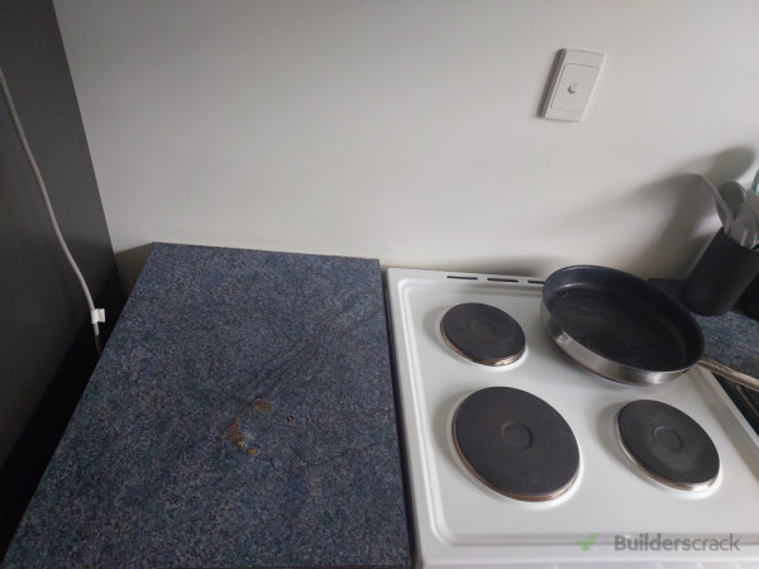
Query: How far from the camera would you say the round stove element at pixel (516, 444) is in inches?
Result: 30.6
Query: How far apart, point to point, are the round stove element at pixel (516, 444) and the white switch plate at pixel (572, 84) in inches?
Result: 21.1
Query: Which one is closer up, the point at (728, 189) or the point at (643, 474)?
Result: point at (643, 474)
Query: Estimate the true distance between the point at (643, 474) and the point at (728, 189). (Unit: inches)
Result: 20.8
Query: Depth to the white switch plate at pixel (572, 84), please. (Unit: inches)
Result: 34.7
